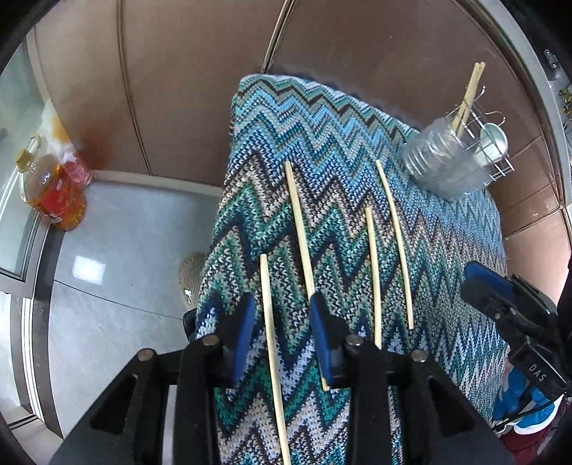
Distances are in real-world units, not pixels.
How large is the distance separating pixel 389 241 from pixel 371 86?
0.255m

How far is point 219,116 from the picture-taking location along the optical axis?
1.159ft

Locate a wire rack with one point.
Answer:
(490,143)

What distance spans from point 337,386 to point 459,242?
1.026 ft

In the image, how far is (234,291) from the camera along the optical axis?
146 millimetres

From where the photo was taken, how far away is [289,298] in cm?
15.9

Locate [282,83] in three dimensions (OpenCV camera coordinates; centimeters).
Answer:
(0.0, -21.3, 24.2)

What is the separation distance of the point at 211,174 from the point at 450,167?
20.68 inches

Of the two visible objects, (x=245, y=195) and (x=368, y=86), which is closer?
(x=245, y=195)

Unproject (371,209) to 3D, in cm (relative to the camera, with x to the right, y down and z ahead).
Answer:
(9.1, -3.3, 21.1)

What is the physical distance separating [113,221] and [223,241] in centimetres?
62.7

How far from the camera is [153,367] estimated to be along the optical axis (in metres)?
0.061

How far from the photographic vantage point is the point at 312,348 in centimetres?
15.2

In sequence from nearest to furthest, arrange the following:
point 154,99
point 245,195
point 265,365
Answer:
point 265,365 < point 245,195 < point 154,99

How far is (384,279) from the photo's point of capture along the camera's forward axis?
19.0 cm

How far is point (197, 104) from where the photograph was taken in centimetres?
32.2

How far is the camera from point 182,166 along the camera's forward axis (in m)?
0.500
